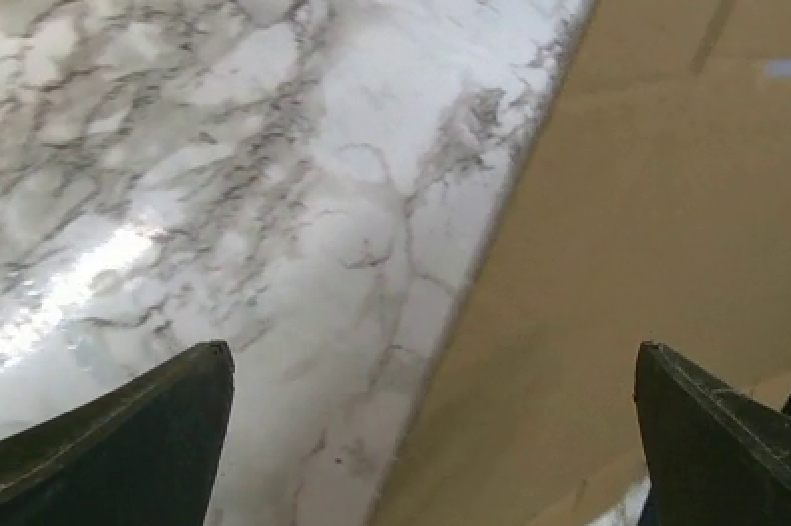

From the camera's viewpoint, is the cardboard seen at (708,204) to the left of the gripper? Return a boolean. false
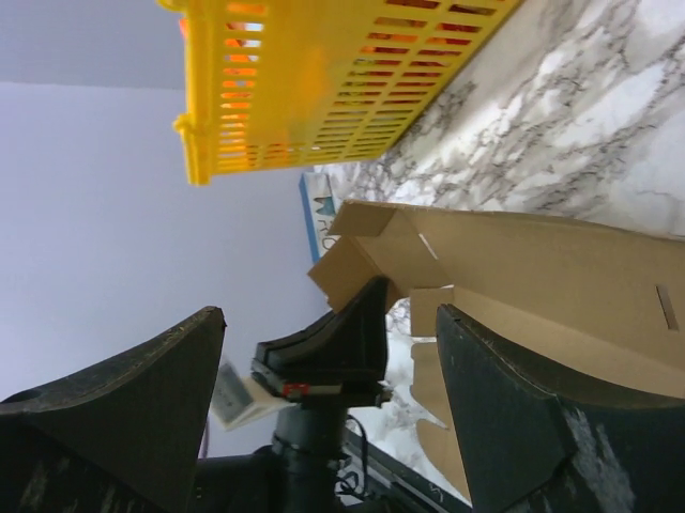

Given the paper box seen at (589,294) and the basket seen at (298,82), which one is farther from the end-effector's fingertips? basket
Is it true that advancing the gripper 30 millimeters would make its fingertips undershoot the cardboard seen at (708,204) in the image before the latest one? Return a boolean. true
